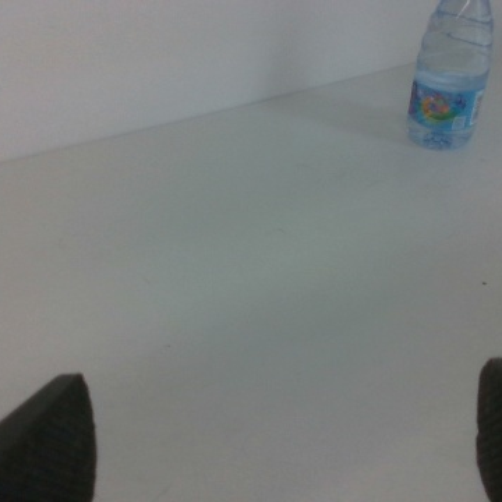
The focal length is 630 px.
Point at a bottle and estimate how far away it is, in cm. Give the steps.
Pixel: (448, 84)
Edge pixels: (416, 65), (487, 79)
Span in the image = √((487 - 416)² + (79 - 65)²) = 72 px
Physical span ≈ 6.4 cm
Depth = focal length × physical span / span in the image = 630 × 6.4 / 72 = 56.0 cm
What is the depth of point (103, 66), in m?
0.59
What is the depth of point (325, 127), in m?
0.66
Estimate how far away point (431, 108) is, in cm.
58.4
